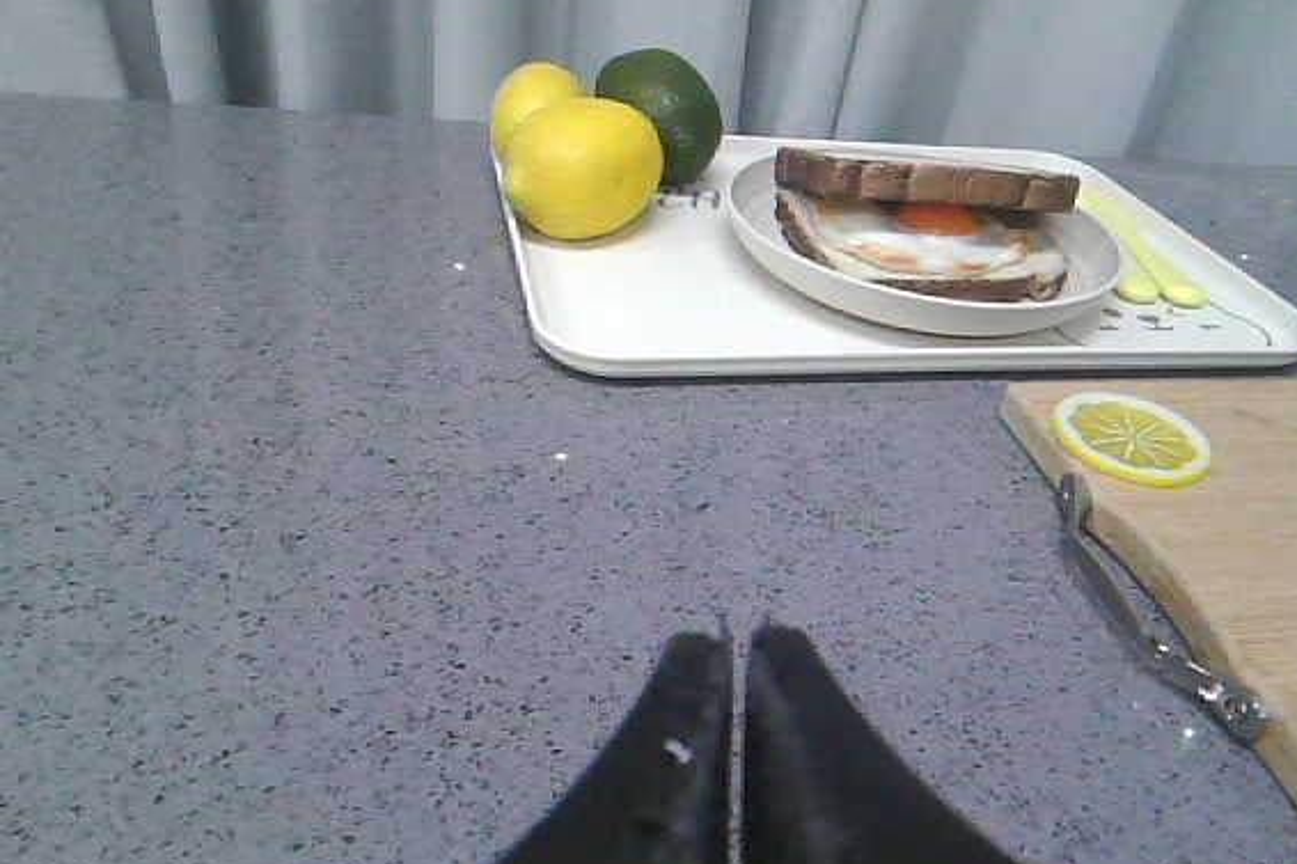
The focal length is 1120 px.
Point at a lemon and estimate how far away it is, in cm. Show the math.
Location: (1137, 441)
Endpoints: (1052, 412), (1211, 464)
Size in pixels = √((1211 - 1052)² + (464 - 412)²) = 167 px
Physical size ≈ 6.0 cm
Distance = focal length · physical size / size in pixels = 1120 · 6.0 / 167 = 40.2 cm
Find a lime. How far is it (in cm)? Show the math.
Location: (654, 79)
Endpoints: (626, 53), (706, 162)
Size in pixels = √((706 - 626)² + (162 - 53)²) = 135 px
Physical size ≈ 7.1 cm
Distance = focal length · physical size / size in pixels = 1120 · 7.1 / 135 = 58.9 cm
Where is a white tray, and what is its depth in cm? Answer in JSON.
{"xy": [658, 299], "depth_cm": 50.8}
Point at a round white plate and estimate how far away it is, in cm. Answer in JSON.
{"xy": [1087, 241], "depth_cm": 58.6}
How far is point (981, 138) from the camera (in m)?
0.79
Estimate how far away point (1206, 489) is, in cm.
41.2
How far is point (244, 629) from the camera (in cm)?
30.7
